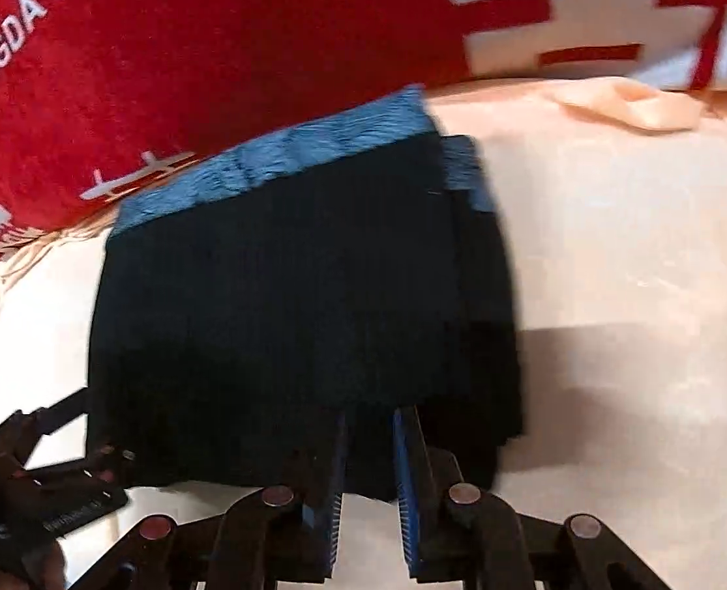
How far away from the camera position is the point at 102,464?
0.555 feet

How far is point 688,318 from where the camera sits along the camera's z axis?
0.17 m

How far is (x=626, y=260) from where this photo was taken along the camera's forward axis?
194 mm

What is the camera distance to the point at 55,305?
40.5cm

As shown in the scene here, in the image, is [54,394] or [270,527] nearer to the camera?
[270,527]

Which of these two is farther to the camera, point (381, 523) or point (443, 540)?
point (381, 523)

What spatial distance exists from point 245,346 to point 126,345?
0.288 feet

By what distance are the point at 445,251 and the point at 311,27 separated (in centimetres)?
17.9

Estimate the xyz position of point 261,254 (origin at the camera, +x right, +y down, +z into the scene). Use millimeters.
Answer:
(-51, -20, 196)

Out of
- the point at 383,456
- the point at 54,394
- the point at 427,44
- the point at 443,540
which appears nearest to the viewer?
the point at 443,540

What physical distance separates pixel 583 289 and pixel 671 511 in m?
0.14

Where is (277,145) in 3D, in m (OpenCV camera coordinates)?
(-0.051, -0.088, 0.223)

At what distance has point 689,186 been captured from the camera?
0.603 ft

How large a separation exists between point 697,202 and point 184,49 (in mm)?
357

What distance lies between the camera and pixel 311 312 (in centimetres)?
17.7

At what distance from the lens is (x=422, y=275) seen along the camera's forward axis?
169mm

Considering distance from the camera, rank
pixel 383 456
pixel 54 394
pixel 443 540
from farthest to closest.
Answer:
pixel 54 394 → pixel 383 456 → pixel 443 540

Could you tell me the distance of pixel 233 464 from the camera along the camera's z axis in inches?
7.06

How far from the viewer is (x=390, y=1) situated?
0.20 m

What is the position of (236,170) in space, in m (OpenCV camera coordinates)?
(-0.077, -0.076, 0.227)

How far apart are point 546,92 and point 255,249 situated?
0.694 ft

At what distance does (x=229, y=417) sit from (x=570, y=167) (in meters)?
0.24

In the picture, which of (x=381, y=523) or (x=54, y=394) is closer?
(x=381, y=523)
